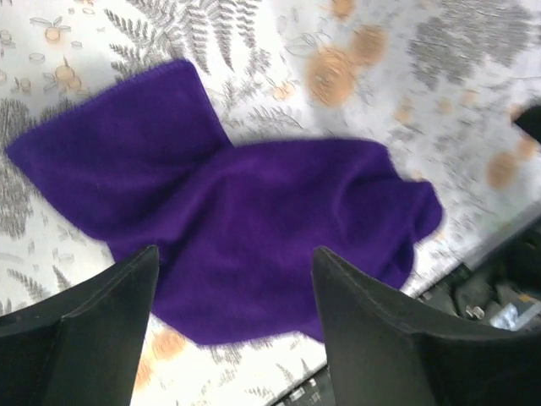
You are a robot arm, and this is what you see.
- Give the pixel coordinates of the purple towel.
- <236, 203>
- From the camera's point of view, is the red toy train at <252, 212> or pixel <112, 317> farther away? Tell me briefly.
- This photo doesn't show any red toy train.
